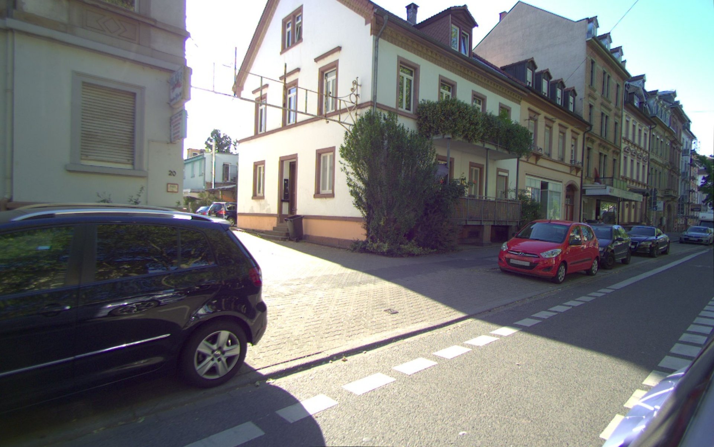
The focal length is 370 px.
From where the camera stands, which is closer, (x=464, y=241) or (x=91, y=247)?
(x=91, y=247)

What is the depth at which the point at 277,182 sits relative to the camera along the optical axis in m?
18.4

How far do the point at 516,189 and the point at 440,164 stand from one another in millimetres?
5740

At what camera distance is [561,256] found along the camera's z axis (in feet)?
30.1

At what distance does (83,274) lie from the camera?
2.79 m

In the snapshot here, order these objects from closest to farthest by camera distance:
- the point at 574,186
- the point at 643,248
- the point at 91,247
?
1. the point at 91,247
2. the point at 643,248
3. the point at 574,186

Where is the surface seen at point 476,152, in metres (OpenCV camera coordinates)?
(6.09, -3.10, 18.00)

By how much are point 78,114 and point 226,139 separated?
2923 inches

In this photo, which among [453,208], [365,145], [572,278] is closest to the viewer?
[572,278]

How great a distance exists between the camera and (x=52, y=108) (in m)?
7.48

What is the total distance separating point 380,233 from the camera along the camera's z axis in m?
12.7

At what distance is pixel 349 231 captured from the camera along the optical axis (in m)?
14.2

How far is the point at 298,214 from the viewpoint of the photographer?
1622cm

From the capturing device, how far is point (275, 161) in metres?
18.6

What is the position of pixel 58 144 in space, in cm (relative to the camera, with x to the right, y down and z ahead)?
(-603, -148, 759)

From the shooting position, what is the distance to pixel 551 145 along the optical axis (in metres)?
24.1

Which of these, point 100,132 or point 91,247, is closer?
point 91,247

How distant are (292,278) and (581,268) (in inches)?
311

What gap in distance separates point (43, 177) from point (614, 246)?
1577 centimetres

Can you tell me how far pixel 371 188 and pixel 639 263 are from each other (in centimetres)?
1049

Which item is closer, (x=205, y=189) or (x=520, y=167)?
(x=520, y=167)

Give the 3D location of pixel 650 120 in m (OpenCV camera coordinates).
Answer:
(32.75, -10.39, 40.50)

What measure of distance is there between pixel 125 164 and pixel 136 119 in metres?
1.04
